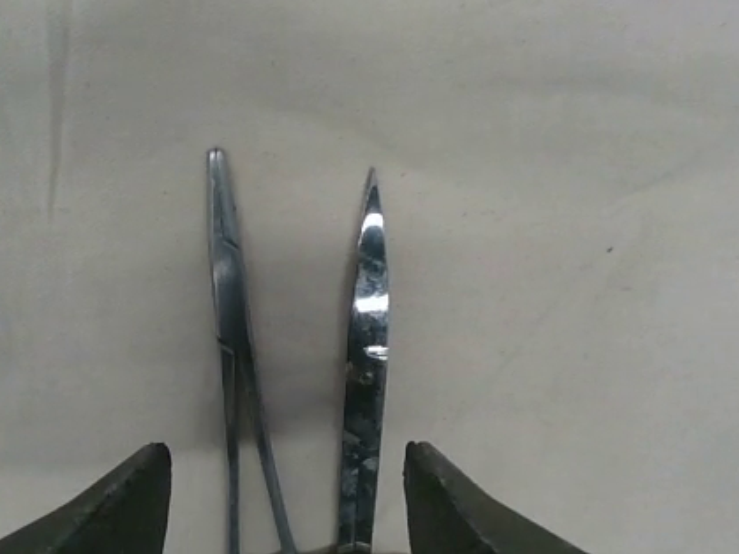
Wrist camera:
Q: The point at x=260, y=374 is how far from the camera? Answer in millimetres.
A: 164 millimetres
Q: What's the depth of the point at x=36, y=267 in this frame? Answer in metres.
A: 0.145 metres
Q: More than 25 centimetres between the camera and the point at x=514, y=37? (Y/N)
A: N
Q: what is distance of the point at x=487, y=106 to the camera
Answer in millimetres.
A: 154 millimetres
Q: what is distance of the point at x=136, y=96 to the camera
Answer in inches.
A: 5.5 inches
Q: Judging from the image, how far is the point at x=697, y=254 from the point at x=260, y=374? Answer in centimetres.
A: 11.2 centimetres
